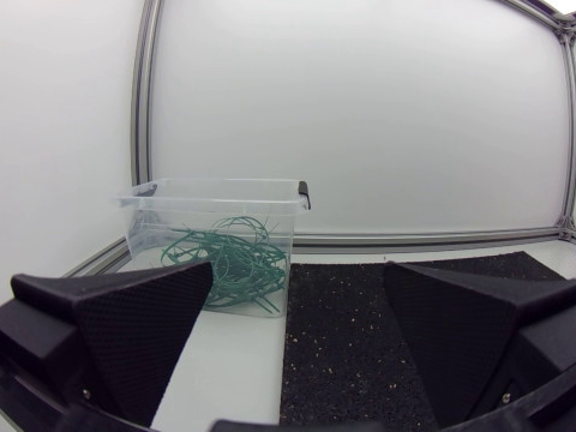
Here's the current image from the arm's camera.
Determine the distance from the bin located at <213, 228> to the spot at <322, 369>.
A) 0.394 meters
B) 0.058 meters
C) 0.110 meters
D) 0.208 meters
D)
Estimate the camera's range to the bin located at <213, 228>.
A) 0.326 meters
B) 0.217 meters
A)
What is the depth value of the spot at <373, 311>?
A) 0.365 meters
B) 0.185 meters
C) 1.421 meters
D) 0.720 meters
A)
